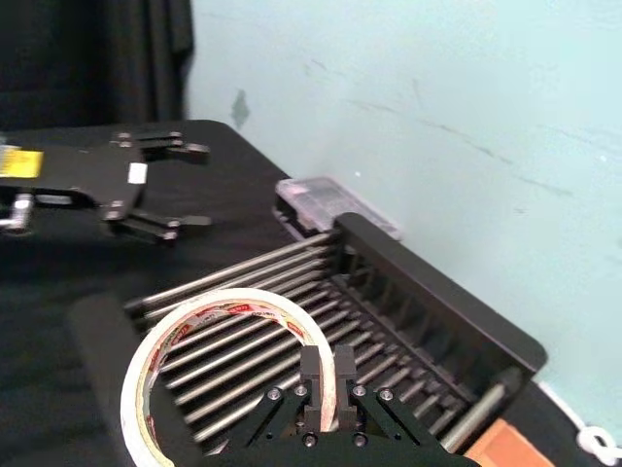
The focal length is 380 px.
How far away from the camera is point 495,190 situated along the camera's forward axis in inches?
14.17

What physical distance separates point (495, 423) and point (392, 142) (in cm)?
30.9

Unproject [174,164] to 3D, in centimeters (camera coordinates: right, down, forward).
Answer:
(-22.4, -12.0, 61.6)

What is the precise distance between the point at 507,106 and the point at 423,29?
4.95 inches

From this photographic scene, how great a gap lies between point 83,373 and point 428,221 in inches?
14.32

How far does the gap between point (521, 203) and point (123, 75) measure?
895 millimetres

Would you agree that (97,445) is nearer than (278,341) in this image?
Yes

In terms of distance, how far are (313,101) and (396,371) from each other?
0.397 m

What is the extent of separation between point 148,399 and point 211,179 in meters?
0.466

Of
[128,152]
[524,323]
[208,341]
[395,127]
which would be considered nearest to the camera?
[128,152]

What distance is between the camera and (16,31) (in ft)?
2.516

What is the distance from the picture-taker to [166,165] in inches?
23.98

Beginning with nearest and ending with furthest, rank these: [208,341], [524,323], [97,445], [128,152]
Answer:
1. [97,445]
2. [128,152]
3. [208,341]
4. [524,323]

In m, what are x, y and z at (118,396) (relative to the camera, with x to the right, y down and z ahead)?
(-0.104, 0.084, 0.203)

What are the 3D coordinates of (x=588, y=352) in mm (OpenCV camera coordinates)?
(233, 96, 321)

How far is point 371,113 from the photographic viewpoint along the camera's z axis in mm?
472

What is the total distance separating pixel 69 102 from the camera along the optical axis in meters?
0.882

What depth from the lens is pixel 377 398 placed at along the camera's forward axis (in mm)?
148

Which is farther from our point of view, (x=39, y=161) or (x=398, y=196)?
(x=398, y=196)

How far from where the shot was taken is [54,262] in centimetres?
39.7

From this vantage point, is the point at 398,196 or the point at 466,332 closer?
the point at 466,332

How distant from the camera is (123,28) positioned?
2.725 ft

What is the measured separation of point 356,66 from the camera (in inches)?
18.79
